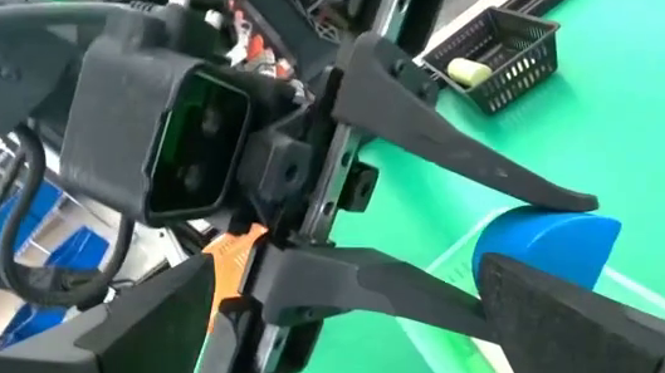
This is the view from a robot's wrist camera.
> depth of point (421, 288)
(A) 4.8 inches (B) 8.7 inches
(A)
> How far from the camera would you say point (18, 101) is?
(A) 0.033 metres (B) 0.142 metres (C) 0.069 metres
(B)
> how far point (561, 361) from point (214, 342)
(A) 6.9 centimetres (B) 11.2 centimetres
(B)
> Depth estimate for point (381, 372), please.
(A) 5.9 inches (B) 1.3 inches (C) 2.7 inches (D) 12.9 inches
(D)
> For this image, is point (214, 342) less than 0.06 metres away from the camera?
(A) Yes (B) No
(B)
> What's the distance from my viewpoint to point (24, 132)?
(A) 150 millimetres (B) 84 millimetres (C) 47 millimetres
(A)
